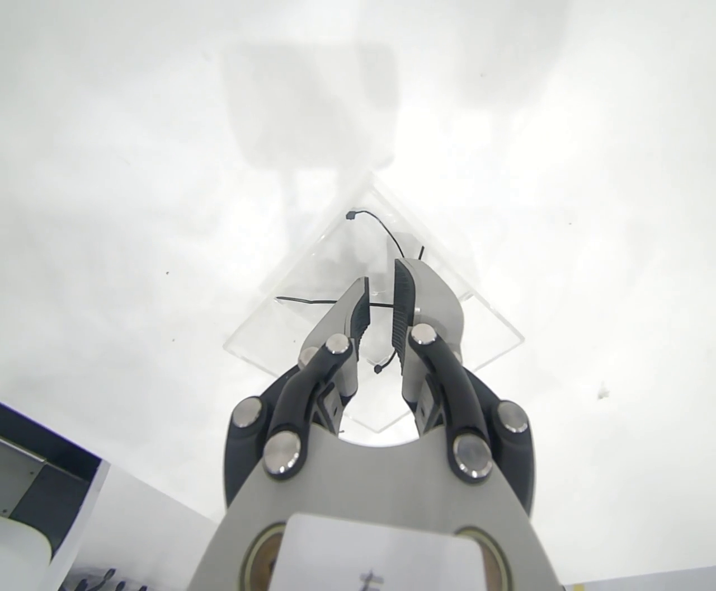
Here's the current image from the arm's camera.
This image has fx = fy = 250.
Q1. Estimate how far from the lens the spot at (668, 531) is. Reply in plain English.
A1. Close to 0.295 m.

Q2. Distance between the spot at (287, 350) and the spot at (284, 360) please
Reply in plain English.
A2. Close to 0.009 m.

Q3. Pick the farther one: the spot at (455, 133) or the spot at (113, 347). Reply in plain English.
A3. The spot at (113, 347) is further.

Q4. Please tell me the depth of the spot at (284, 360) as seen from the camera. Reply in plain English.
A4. Around 0.172 m.

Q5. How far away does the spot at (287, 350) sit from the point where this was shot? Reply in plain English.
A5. That's 0.168 m.

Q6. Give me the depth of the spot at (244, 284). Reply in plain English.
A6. Roughly 0.145 m from the viewpoint.

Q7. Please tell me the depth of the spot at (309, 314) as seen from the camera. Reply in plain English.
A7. Close to 0.155 m.

